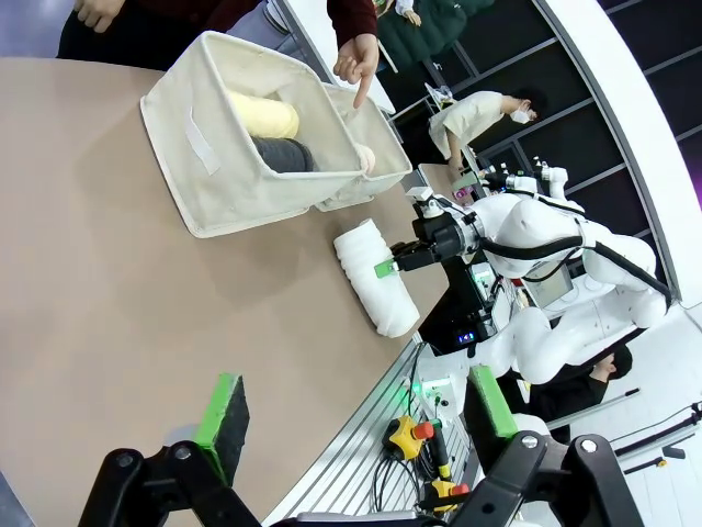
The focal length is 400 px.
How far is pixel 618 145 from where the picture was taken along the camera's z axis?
366.7 centimetres

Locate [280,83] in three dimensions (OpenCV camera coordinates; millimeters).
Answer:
(-118, -316, 621)

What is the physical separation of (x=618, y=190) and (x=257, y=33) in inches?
161.67

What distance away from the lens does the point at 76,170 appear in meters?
0.343

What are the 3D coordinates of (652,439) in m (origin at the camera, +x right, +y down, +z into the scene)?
(0.566, 0.317, 0.540)

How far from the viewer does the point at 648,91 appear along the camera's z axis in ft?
10.699

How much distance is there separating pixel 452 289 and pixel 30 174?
2.051 meters

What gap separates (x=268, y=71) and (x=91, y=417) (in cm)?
53.9

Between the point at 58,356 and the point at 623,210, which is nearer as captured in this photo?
the point at 58,356

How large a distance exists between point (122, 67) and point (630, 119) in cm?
479.9

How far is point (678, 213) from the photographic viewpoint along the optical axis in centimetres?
336.2

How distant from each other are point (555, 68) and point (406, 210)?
410.4cm

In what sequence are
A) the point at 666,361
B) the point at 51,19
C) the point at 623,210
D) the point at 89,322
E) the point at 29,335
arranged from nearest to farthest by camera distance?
the point at 29,335, the point at 89,322, the point at 51,19, the point at 666,361, the point at 623,210

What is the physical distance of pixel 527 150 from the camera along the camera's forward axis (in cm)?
422.5

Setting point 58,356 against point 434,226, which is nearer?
point 58,356

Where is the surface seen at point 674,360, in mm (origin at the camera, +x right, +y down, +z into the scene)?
(3075, 859, 2799)

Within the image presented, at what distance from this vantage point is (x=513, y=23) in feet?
12.552

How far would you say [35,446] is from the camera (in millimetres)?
219

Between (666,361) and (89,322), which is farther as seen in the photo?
(666,361)

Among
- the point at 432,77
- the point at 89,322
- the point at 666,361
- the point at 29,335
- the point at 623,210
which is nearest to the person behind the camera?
the point at 29,335

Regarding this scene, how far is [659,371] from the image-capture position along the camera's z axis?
2837mm

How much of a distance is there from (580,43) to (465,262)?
3545mm

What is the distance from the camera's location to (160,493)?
0.085 m
